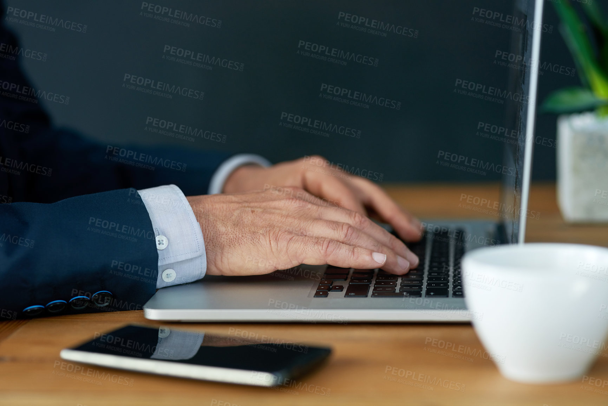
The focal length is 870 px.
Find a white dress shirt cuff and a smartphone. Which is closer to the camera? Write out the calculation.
White dress shirt cuff: pixel (175, 236), depth: about 57.6 cm
Smartphone: pixel (198, 356), depth: about 44.9 cm
Compare the depths: 44.9 < 57.6
Answer: smartphone
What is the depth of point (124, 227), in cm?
56.2
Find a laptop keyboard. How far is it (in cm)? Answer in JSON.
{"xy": [408, 284], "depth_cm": 56.4}
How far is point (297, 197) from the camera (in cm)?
64.2
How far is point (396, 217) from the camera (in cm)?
73.9
